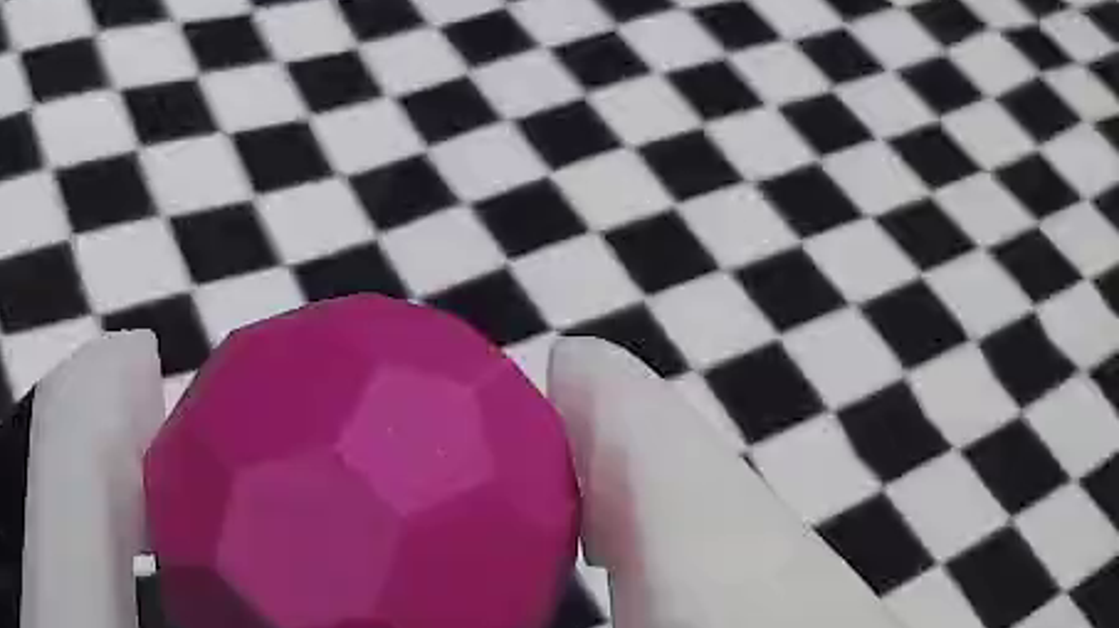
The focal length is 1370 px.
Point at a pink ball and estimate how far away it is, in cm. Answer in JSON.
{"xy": [364, 505], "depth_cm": 9.4}
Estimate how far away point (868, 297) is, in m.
0.269
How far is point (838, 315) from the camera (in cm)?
26.5
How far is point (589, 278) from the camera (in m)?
0.271
